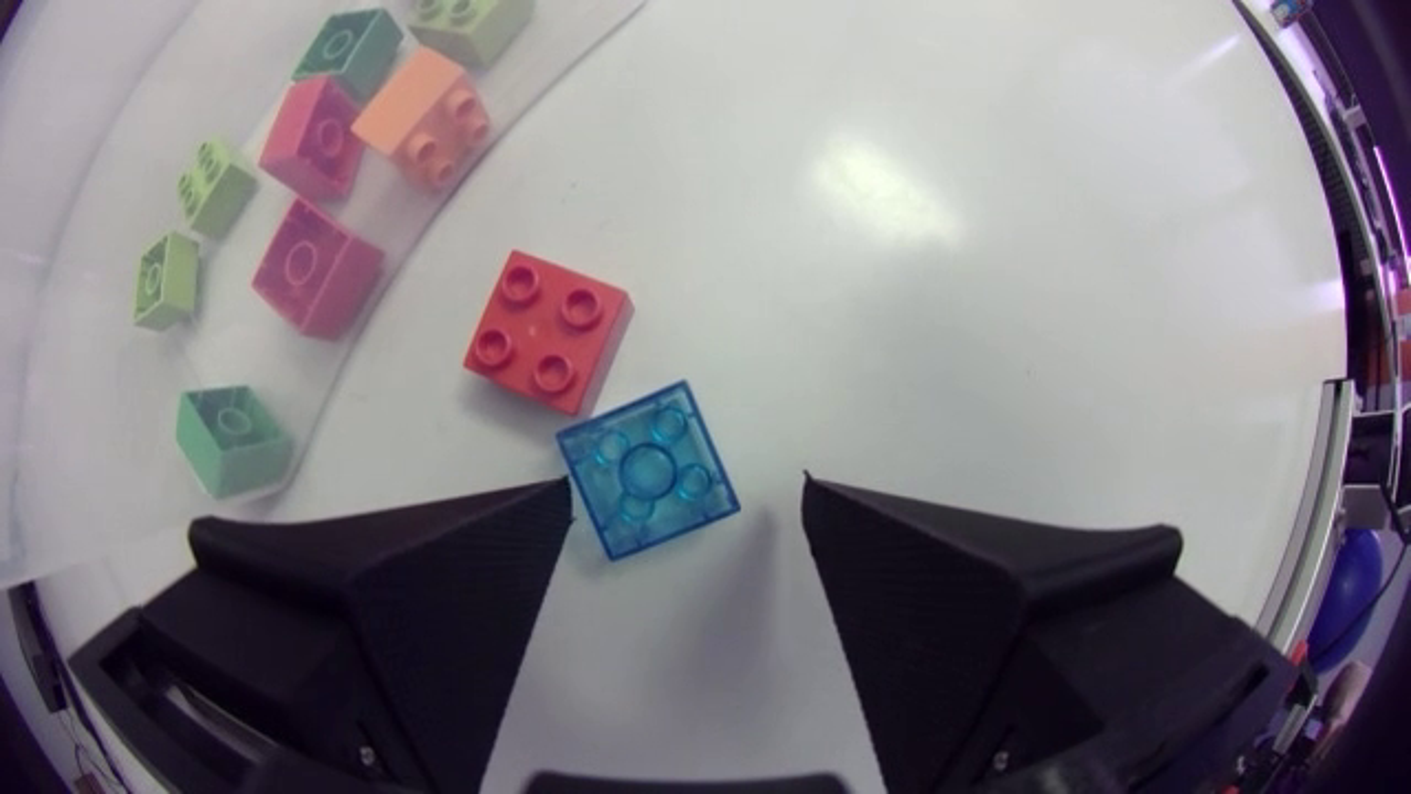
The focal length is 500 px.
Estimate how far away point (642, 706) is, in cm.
12.0
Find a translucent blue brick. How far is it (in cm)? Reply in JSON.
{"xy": [640, 453], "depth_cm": 10.9}
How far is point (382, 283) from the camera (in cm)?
13.3
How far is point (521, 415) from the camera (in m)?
0.130
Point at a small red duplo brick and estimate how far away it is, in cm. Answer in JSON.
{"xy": [556, 316], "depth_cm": 11.3}
